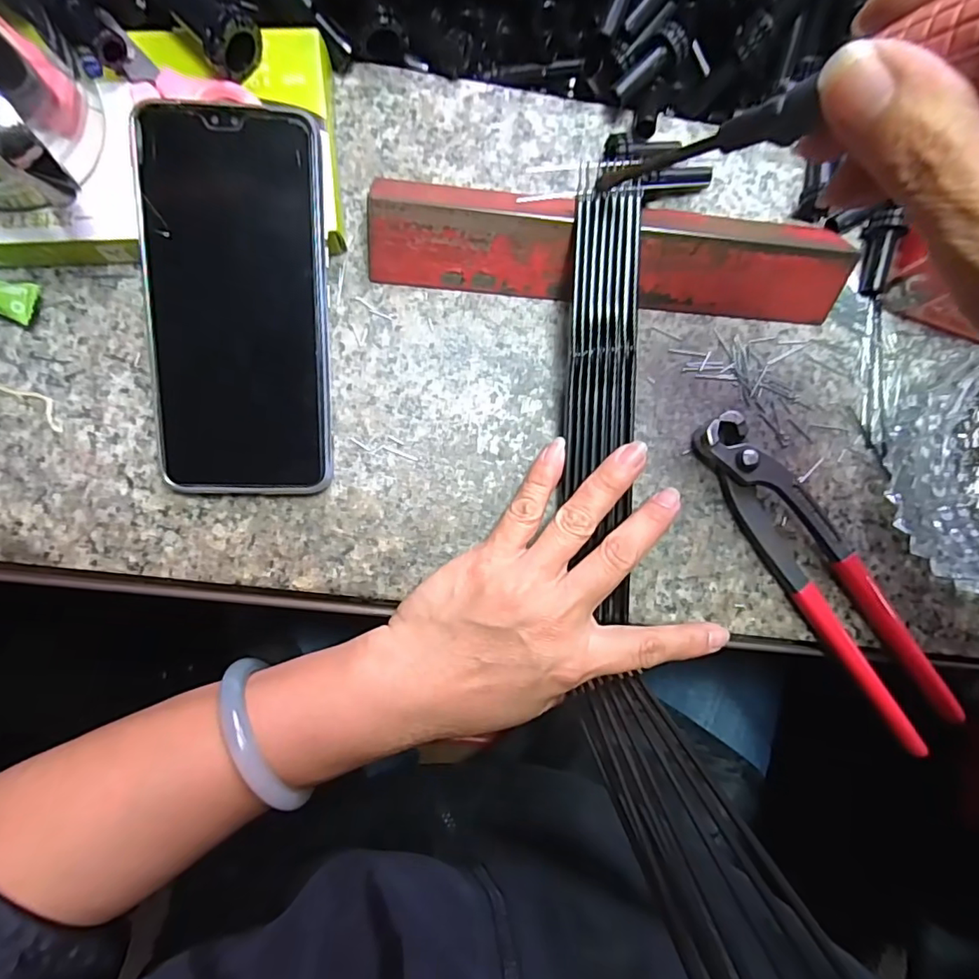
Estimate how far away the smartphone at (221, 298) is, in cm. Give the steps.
Opposite edges: (226, 104), (246, 494)
Actual size across the line of sight ≈ 16.9 cm
Apparent size = √((246 − 226)² + (494 − 104)²) = 391 px
Focal length ≈ 540 px
Depth = focal length × actual size ÷ apparent size = 540 × 16.9 ÷ 391 = 23.3 cm
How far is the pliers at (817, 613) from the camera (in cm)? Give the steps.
Opposite edges: (697, 428), (928, 752)
Actual size across the line of sight ≈ 20.0 cm
Apparent size = √((928 − 697)² + (752 − 428)²) = 398 px
Depth = focal length × actual size ÷ apparent size = 540 × 20.0 ÷ 398 = 27.1 cm
